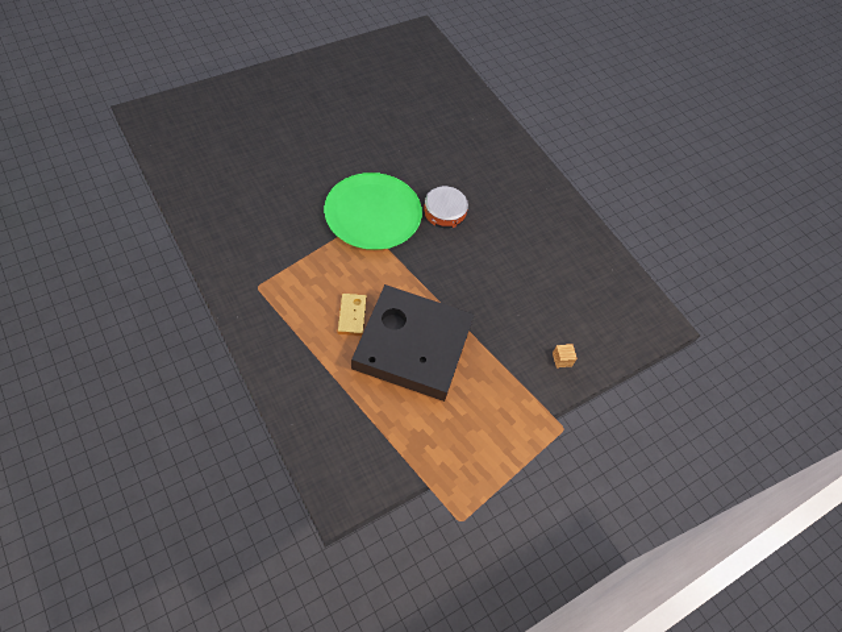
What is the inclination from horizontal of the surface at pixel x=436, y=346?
Approx. 0°
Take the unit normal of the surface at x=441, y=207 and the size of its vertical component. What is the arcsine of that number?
Approx. 89°
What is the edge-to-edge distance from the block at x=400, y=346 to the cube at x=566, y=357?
Approx. 15.3 cm
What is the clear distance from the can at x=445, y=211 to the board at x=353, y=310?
Approx. 21.4 cm
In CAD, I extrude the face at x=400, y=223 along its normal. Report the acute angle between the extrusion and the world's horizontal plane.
Approx. 90°
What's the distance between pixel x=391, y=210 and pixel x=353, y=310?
Approx. 24.8 cm
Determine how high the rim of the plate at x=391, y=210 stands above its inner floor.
Approx. 1.2 cm
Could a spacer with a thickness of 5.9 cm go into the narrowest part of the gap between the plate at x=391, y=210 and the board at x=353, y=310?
Yes
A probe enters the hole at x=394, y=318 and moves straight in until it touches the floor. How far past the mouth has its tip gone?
Approx. 2.2 cm
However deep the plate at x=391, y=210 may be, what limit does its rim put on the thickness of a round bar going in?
Approx. 18.7 cm
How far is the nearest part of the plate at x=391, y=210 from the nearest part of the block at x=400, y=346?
Approx. 9.3 cm
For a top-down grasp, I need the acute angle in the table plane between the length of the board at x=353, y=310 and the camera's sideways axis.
Approx. 88°
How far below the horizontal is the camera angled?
Approx. 59°
